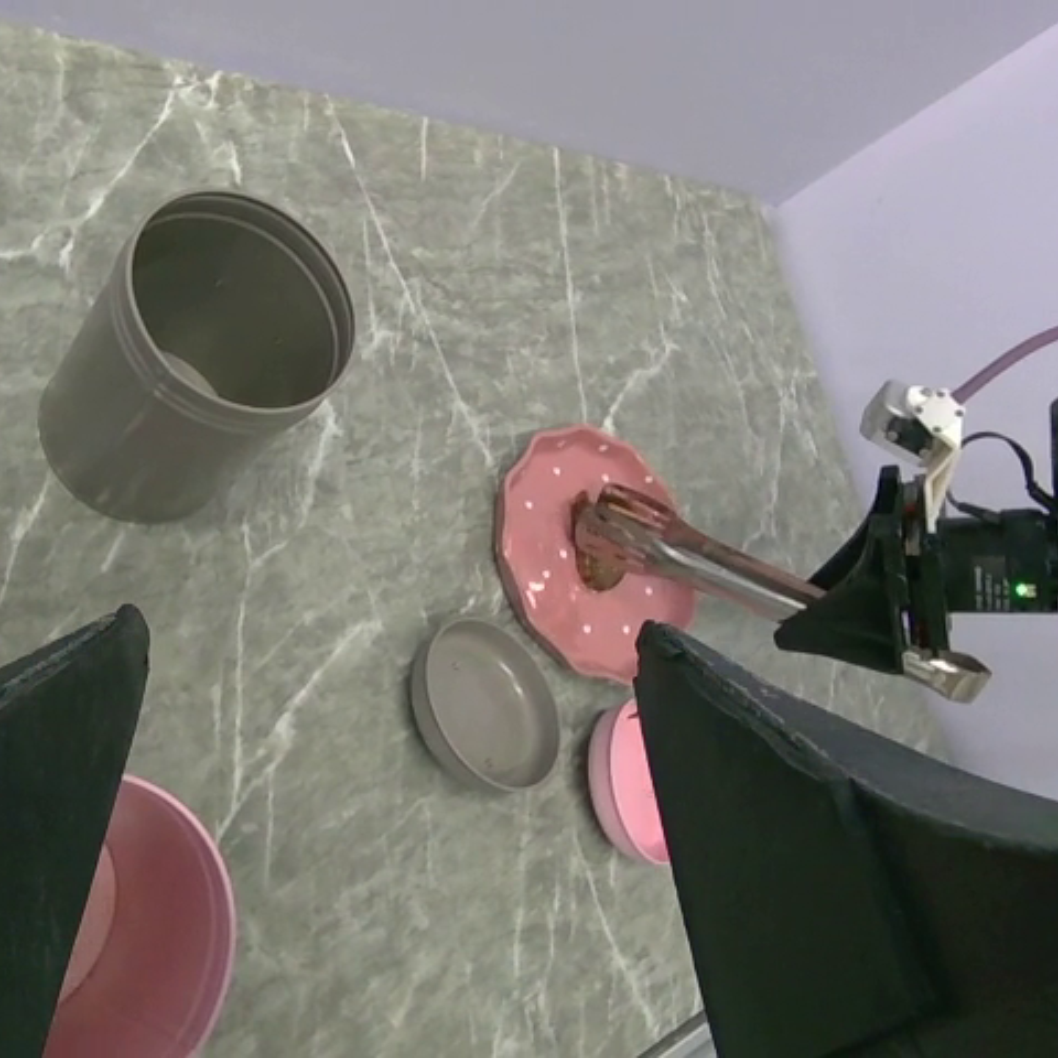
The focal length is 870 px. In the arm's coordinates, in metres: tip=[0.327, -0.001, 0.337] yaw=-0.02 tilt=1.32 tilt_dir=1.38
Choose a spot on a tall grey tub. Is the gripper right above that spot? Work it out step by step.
Tall grey tub: pixel (212, 342)
Spot straight below the gripper: (35, 785)
Error right in the image ~ 0.043 m
Error up in the image ~ 0.234 m
Image right, in the arm's axes = (cos(yaw), sin(yaw)) = (cos(-0.02), sin(-0.02)) = (1.000, -0.020)
Image up, in the arm's axes = (-sin(yaw), cos(yaw)) = (0.020, 1.000)
Move = error right * image right + error up * image up = 0.043 * (1.000, -0.020) + 0.234 * (0.020, 1.000) = (0.048, 0.233) m
Goal = tip + move = (0.327, -0.001) + (0.048, 0.233) = (0.375, 0.232) m
Distance to move = sqrt(0.048**2 + 0.233**2) = 0.238 m
Lined up (within 0.02 m)? 0.238 >= 0.02, so no
